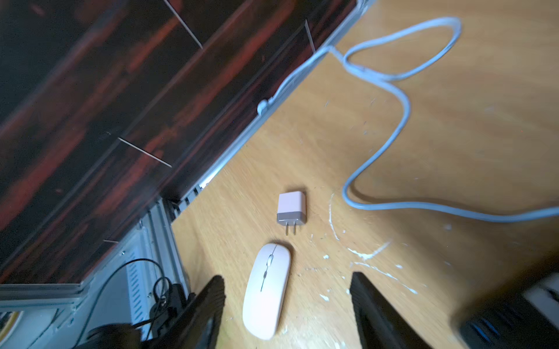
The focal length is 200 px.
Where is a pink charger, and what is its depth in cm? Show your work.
Location: (292, 202)
Edge pixels: (277, 213), (306, 213)
Size in pixels = 306 - 277 = 29 px
Real size ~ 4.4 cm
Depth = focal length * real size / size in pixels = 200 * 4.4 / 29 = 30.3 cm
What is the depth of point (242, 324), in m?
0.283
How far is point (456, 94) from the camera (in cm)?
28.3
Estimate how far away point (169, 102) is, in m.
0.388
